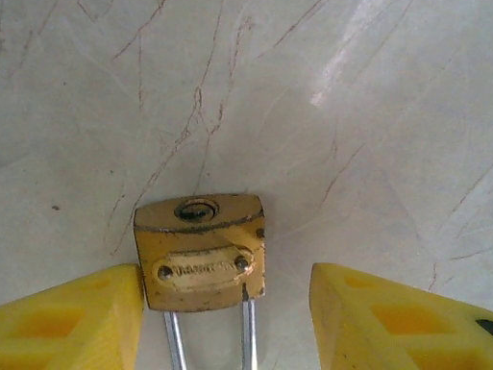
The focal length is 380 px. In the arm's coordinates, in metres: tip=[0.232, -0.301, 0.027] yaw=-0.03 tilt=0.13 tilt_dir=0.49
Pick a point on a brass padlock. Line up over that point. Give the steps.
Brass padlock: pixel (200, 253)
Spot straight below the gripper: (226, 283)
Offset right in the image: about -0.006 m
Offset up in the image: about 0.013 m
Image right, in the arm's axes = (cos(yaw), sin(yaw)) = (cos(-0.03), sin(-0.03)) = (1.000, -0.030)
Image up, in the arm's axes = (-sin(yaw), cos(yaw)) = (0.030, 1.000)
Move = offset right * image right + offset up * image up = -0.006 * (1.000, -0.030) + 0.013 * (0.030, 1.000) = (-0.006, 0.013) m
New position = tip + move = (0.232, -0.301) + (-0.006, 0.013) = (0.226, -0.288) m
Length of the move = sqrt((-0.006)^2 + 0.013^2) = 0.014 m
Lined up before the move (within 0.02 m)? 0.014 < 0.02, so yes
